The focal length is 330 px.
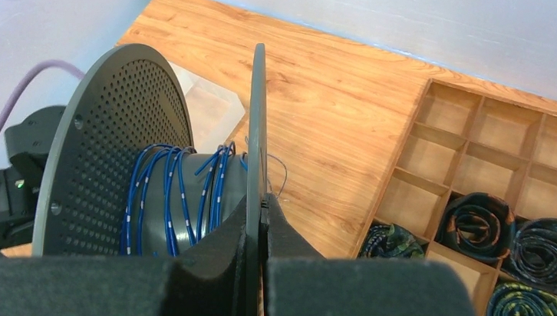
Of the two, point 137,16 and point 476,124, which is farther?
point 137,16

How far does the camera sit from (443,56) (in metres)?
0.588

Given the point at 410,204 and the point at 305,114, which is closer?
the point at 410,204

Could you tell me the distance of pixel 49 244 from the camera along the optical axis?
98mm

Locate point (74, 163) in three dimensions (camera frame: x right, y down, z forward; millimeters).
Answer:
(-69, 2, 110)

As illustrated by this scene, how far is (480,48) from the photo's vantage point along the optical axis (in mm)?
534

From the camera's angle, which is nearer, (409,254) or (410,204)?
(409,254)

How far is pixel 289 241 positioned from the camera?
0.090 m

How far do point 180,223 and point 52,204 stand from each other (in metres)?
0.056

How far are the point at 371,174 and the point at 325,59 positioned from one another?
10.12 inches

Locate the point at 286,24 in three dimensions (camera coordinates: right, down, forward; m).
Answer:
(0.018, -0.291, 0.722)

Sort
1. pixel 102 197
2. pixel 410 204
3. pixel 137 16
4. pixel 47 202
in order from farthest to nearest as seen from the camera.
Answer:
pixel 137 16, pixel 410 204, pixel 102 197, pixel 47 202

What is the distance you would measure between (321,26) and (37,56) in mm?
619

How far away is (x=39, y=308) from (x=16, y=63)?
0.867 m

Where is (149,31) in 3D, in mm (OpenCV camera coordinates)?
(-318, -311, 803)

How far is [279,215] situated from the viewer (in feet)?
0.374

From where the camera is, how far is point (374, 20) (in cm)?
60.1

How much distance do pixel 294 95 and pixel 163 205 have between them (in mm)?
524

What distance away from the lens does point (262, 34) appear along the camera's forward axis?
72.4cm

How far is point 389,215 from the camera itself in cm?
52.1

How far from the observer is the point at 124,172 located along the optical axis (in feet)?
0.465

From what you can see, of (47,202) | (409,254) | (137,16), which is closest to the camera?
(47,202)

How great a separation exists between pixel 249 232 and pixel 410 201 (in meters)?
0.481
